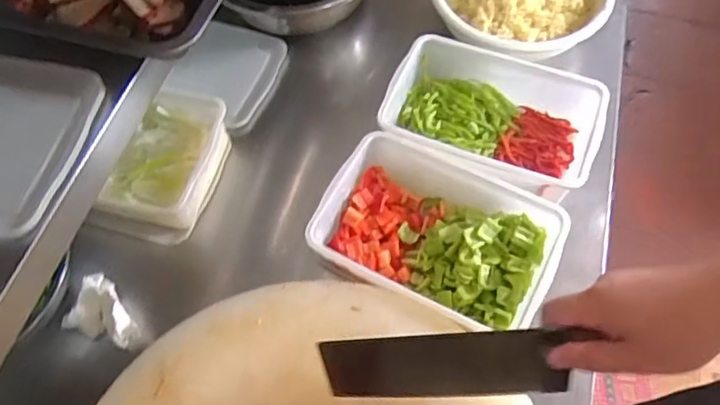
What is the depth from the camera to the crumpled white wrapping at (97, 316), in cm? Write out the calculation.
Edges: (64, 315), (143, 343)
Real size parallel to the image plane ≈ 9.7 cm
Size in pixels = sqrt((143 - 64)^2 + (343 - 315)^2) = 84 px
Focal length ≈ 570 px
Depth = focal length * real size / size in pixels = 570 * 9.7 / 84 = 65.8 cm
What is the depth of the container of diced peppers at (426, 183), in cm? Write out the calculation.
Edges: (328, 184), (551, 286)
Real size parallel to the image plane ≈ 28.1 cm
Size in pixels = sqrt((551 - 328)^2 + (286 - 184)^2) = 245 px
Depth = focal length * real size / size in pixels = 570 * 28.1 / 245 = 65.4 cm
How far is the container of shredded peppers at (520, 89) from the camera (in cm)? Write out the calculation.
Edges: (387, 86), (600, 146)
Real size parallel to the image plane ≈ 28.7 cm
Size in pixels = sqrt((600 - 387)^2 + (146 - 86)^2) = 221 px
Depth = focal length * real size / size in pixels = 570 * 28.7 / 221 = 74.0 cm
